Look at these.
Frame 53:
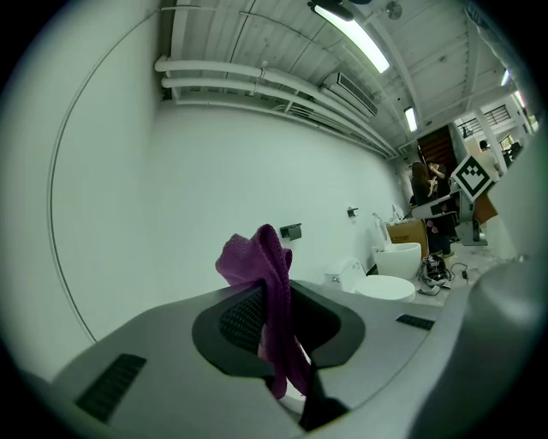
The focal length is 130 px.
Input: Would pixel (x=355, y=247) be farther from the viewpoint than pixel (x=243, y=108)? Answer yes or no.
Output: yes
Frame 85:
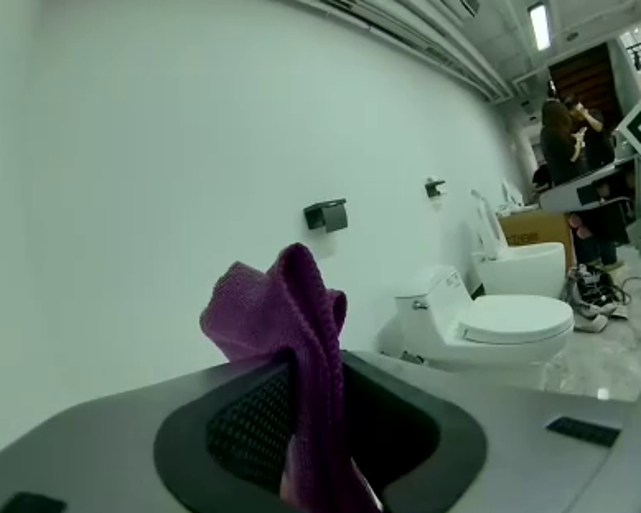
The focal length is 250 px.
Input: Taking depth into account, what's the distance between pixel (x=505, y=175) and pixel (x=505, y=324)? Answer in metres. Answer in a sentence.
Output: I'd say 3.85 metres.
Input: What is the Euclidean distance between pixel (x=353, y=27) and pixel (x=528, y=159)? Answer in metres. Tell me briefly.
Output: About 5.47 metres.
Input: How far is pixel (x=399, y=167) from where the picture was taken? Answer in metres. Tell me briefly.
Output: Maybe 1.60 metres.
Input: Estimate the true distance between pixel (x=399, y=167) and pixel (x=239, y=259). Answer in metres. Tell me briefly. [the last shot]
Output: Best guess: 1.25 metres.
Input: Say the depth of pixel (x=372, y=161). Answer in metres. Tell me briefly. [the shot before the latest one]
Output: Maybe 2.77 metres.
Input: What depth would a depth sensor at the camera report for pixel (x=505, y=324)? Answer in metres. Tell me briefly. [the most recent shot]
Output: Roughly 0.85 metres.
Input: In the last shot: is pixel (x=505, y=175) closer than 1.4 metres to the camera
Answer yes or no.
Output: no
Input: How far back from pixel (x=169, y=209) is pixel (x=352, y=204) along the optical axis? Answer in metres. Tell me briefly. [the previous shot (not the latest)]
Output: 1.01 metres farther.
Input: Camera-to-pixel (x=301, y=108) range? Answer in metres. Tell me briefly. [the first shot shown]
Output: About 1.49 metres from the camera.
